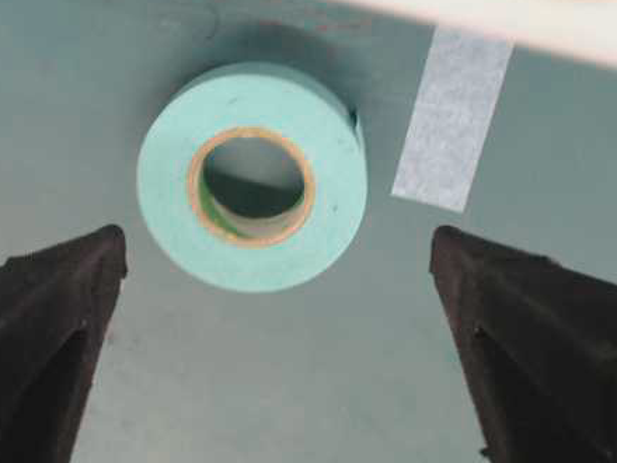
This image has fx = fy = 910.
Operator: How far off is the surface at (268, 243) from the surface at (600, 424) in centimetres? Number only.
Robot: 12.5
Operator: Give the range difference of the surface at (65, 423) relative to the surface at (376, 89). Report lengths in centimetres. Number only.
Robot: -8.3
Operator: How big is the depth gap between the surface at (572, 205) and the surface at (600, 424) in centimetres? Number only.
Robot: 12.3
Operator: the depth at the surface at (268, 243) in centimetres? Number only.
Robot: 21.2
